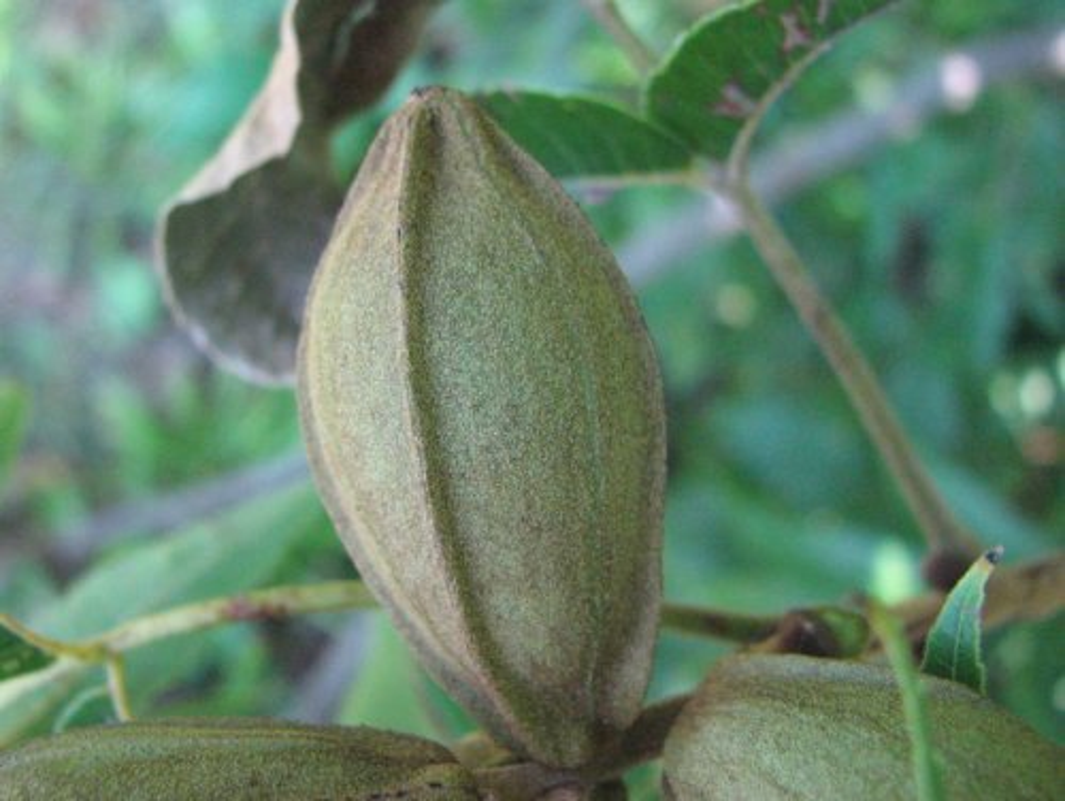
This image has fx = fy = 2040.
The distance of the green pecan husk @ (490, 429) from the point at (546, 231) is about 1.5 centimeters.
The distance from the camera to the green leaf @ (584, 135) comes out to 18.2 centimeters.
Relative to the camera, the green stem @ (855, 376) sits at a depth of 18.2 centimeters.
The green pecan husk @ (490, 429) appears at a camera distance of 14.0 centimeters.
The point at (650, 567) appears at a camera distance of 14.7 centimeters.
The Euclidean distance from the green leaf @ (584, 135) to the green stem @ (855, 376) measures 3.2 centimeters.
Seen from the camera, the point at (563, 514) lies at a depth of 14.2 centimeters.
